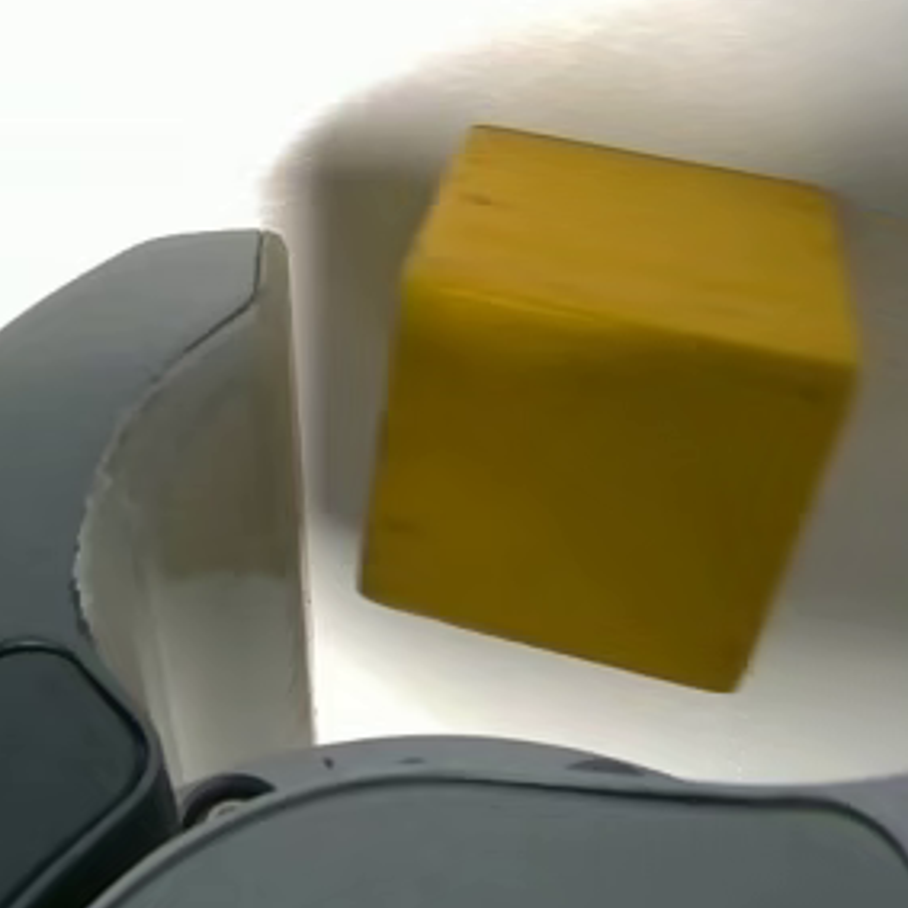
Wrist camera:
Operator: Give me the width of the yellow cube, please.
Robot: Best guess: 0.04 metres.
